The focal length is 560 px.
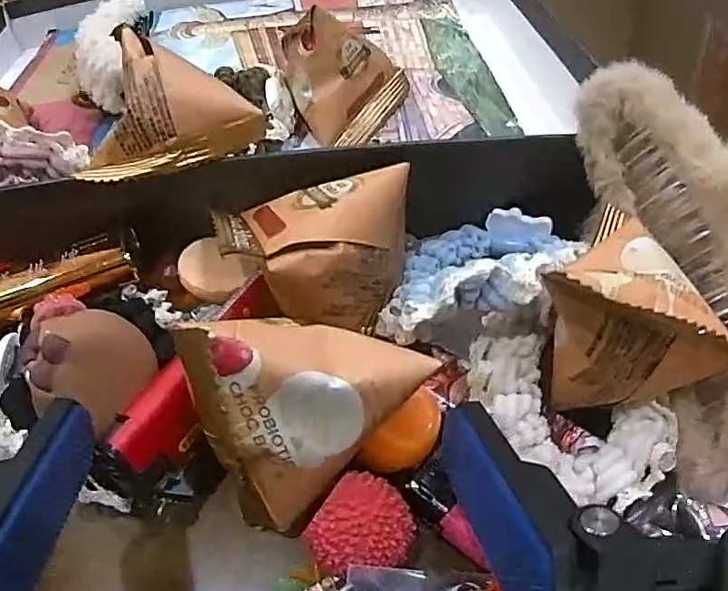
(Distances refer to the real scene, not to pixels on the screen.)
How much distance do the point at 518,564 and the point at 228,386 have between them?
6.3 cm

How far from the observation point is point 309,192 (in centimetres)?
14.7

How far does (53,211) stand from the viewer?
15.7 cm

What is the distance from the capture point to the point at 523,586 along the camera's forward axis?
3.01 inches

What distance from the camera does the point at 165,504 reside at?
134 mm

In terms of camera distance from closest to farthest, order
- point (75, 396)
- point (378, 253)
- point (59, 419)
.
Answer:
point (59, 419) < point (75, 396) < point (378, 253)

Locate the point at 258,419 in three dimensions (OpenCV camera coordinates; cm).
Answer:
(-2.0, 2.5, 10.8)

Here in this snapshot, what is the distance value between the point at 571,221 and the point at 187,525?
150mm

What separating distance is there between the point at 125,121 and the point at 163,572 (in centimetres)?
12.4

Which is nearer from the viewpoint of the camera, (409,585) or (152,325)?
(409,585)

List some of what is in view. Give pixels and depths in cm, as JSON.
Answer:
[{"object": "triangular packet", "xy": [294, 407], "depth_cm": 10.8}]

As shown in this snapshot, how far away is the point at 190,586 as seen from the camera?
0.121m

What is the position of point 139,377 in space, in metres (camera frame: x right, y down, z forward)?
(-0.054, 0.021, 0.128)

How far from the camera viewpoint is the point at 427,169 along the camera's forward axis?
0.530 feet

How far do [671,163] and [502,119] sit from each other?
0.316ft

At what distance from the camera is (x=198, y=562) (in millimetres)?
125

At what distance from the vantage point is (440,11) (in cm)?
28.4

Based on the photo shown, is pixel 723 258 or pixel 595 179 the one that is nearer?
pixel 723 258
